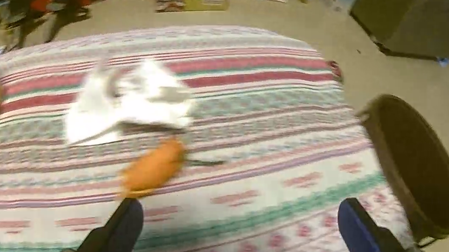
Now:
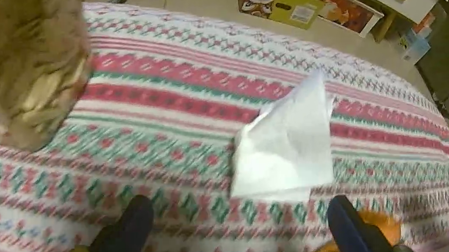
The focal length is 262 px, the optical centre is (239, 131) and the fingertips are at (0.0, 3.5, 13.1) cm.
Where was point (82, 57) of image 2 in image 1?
out of view
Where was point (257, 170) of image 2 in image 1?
[79, 124]
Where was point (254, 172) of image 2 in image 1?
[78, 126]
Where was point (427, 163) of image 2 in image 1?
[268, 93]
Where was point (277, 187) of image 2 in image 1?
[93, 132]
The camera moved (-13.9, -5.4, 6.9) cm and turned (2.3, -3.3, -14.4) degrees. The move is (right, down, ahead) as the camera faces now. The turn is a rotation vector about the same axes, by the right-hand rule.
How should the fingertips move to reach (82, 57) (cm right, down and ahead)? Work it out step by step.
Same point in image 1: out of view, so can't triangulate
Estimated depth ≈ 13.6 cm
Right of the camera ≈ -9.7 cm
Down from the camera ≈ -4.6 cm
From the fingertips = (right, down, depth) - fingertips = (-9.7, -4.6, 13.6) - (0.0, 3.5, 13.1) = (-9.7, -8.1, 0.5) cm
Is that point where the fingertips would close? no
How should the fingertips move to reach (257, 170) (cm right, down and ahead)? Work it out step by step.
Same point in image 1: (79, 124)
Lens distortion: too large to triangulate
Estimated depth ≈ 14.2 cm
Right of the camera = (x - centre x) × depth / focal length = (257 - 239) × 14.2 / 262 = 1.0 cm
Down from the camera = (y - centre y) × depth / focal length = (170 - 131) × 14.2 / 262 = 2.1 cm
From the fingertips = (right, down, depth) - fingertips = (1.0, 2.1, 14.2) - (0.0, 3.5, 13.1) = (1.0, -1.4, 1.1) cm
Is that point where the fingertips would close? maybe
